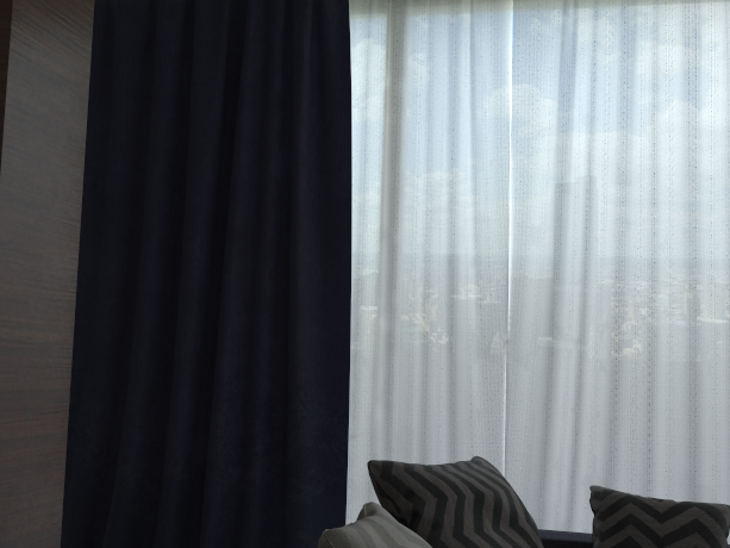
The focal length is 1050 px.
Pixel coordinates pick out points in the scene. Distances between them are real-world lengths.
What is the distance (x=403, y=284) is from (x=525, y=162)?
665 millimetres

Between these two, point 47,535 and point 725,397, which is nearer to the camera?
point 47,535

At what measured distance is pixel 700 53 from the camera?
397 centimetres

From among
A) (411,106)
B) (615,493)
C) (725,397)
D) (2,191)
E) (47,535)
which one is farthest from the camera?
(411,106)

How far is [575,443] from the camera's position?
394 cm

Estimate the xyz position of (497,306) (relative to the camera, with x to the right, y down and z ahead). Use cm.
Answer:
(50, 12, 406)

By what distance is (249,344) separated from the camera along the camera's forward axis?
4.17m

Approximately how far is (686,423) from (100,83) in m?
2.70

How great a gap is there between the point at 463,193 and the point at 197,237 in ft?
3.53

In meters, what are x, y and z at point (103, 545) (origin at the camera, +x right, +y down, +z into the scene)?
(-1.04, 1.08, 4.16)

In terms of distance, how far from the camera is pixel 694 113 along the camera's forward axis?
3928 millimetres

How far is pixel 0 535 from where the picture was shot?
2.68 m

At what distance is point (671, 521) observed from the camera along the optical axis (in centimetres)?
317

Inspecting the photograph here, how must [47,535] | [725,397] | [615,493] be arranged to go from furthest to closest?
[725,397] → [615,493] → [47,535]

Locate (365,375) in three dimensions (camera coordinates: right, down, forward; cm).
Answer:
(0, 40, 414)

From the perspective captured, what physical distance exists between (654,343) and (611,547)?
1.00 m

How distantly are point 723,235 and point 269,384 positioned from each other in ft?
5.89

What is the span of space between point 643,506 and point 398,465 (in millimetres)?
779

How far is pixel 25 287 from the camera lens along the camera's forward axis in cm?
277

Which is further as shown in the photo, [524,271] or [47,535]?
[524,271]

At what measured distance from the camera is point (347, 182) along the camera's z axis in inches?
163

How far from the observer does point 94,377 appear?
425 centimetres
